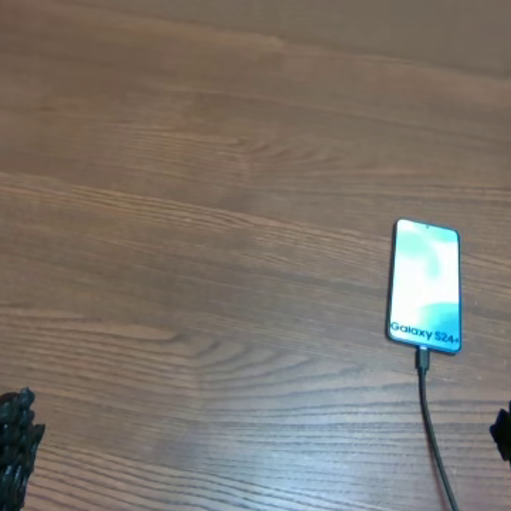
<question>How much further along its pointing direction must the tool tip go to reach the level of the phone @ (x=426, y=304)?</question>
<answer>Looks like 34.3 cm.</answer>
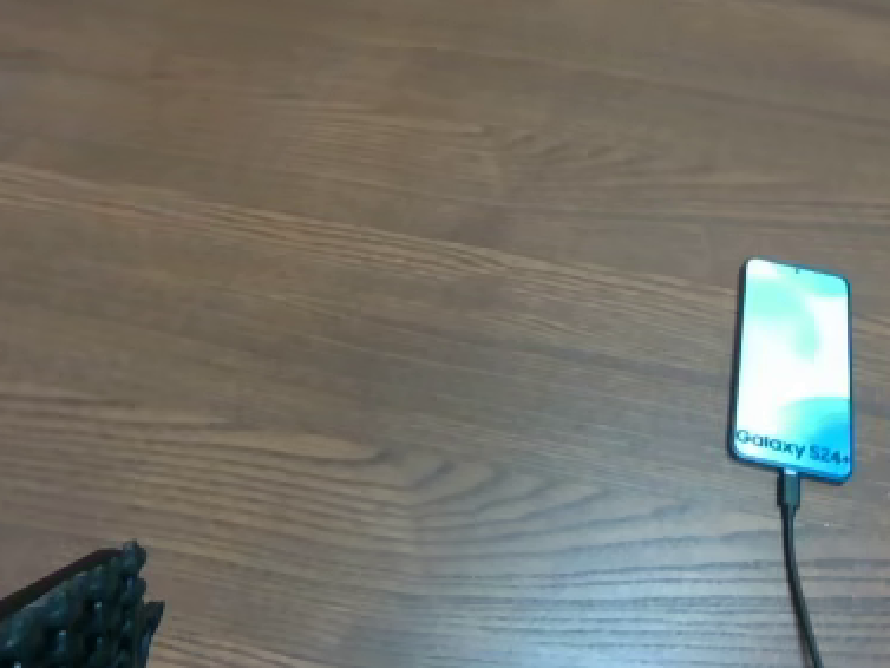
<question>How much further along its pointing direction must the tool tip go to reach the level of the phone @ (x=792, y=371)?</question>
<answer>Looks like 36.3 cm.</answer>
